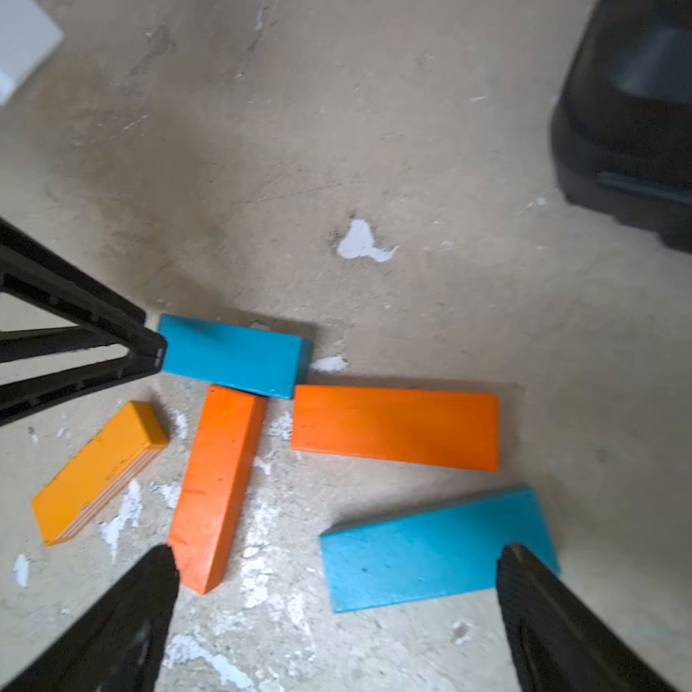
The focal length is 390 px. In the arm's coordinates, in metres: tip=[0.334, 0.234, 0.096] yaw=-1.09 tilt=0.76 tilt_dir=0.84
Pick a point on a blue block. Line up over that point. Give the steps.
Blue block: at (431, 553)
Spot straight below the gripper: (391, 516)
Gap right in the picture ≈ 0.016 m
Gap up in the picture ≈ -0.013 m
Picture right, in the arm's axes = (cos(yaw), sin(yaw)) = (cos(-1.09), sin(-1.09)) = (0.462, -0.887)
Picture up, in the arm's axes = (-sin(yaw), cos(yaw)) = (0.887, 0.462)
Move = gap right × picture right + gap up × picture up = 0.016 × (0.462, -0.887) + (-0.013) × (0.887, 0.462) = (-0.004, -0.020) m
Goal = tip + move = (0.334, 0.234) + (-0.004, -0.020) = (0.330, 0.214) m
Length of the move = √((-0.004)² + (-0.020)²) = 0.02040 m
Lined up already (within 0.02 m)? 0.02040 ≥ 0.02, so no
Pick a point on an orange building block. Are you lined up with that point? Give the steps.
Orange building block: at (131, 438)
Spot straight below the gripper: (391, 516)
Gap right in the picture ≈ -0.141 m
Gap up in the picture ≈ 0.028 m
Picture right, in the arm's axes = (cos(yaw), sin(yaw)) = (cos(-1.09), sin(-1.09)) = (0.462, -0.887)
Picture up, in the arm's axes = (-sin(yaw), cos(yaw)) = (0.887, 0.462)
Move = gap right × picture right + gap up × picture up = -0.141 × (0.462, -0.887) + 0.028 × (0.887, 0.462) = (-0.040, 0.138) m
Goal = tip + move = (0.334, 0.234) + (-0.040, 0.138) = (0.294, 0.372) m
Length of the move = √((-0.040)² + 0.138²) = 0.144 m
Lined up (within 0.02 m)? 0.144 ≥ 0.02, so no
